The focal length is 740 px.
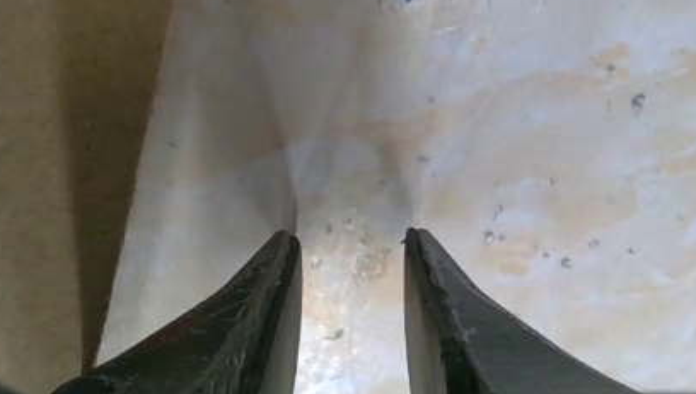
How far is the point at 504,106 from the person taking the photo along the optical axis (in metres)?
0.139

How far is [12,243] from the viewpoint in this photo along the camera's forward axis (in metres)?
0.143

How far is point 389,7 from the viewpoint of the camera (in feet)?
0.405

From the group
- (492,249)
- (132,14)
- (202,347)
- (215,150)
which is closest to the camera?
(202,347)

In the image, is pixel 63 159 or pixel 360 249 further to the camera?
pixel 360 249

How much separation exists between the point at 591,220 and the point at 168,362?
10.6 centimetres

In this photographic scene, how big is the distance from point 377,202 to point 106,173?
0.053 meters

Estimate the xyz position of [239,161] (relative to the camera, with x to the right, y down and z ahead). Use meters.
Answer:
(-0.020, -0.007, 0.140)

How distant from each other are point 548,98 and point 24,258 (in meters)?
0.105

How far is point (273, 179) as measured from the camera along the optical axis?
0.473ft

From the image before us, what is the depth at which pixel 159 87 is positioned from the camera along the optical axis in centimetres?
12.9

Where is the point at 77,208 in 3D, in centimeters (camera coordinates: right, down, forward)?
(-5.1, 0.2, 14.0)

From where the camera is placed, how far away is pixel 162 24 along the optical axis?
120 mm

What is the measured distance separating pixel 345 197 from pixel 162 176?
3.6cm

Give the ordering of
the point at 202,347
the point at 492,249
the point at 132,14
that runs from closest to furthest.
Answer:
the point at 202,347 → the point at 132,14 → the point at 492,249

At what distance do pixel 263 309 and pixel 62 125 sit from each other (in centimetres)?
5.3

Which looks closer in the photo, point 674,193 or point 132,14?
point 132,14

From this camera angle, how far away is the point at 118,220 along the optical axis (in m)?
0.145

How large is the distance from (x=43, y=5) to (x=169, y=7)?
0.75 inches

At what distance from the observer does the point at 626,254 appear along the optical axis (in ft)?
0.551

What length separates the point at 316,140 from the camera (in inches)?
5.49

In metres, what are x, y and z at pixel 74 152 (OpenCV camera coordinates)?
(-0.049, -0.008, 0.132)

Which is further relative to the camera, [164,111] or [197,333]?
[164,111]
